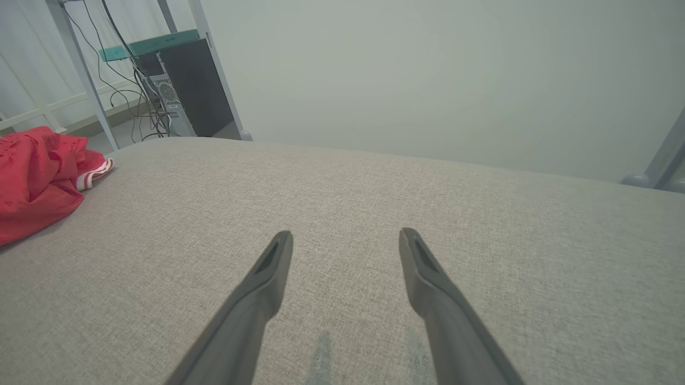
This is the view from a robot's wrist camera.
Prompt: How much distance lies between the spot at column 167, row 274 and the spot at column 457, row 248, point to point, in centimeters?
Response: 21.4

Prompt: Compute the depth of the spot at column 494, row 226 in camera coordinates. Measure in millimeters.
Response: 207

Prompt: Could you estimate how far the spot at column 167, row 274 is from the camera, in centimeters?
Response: 19.5

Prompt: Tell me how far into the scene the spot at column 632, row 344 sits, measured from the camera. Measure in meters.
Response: 0.128

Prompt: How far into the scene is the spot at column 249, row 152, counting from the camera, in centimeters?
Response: 38.9

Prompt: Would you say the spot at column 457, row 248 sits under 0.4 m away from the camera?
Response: yes

